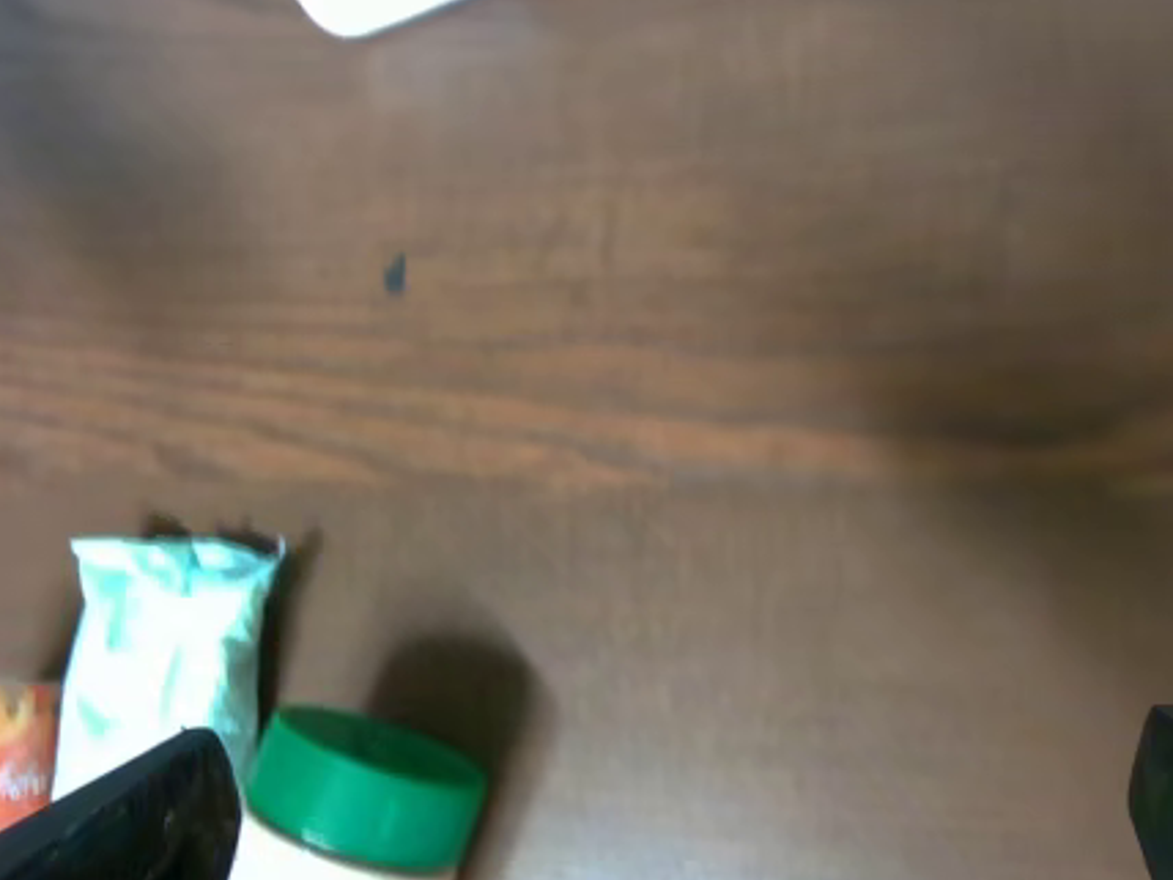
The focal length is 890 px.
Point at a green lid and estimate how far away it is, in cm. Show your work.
Location: (365, 790)
Opposite edges: (259, 757), (476, 824)
Span in the image = √((476 − 259)² + (824 − 757)²) = 227 px
Actual span ≈ 6.3 cm
Depth = focal length × actual span ÷ span in the image = 890 × 6.3 ÷ 227 = 24.7 cm
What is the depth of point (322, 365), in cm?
34.6
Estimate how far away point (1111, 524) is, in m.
0.272
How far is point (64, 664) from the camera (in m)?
0.335
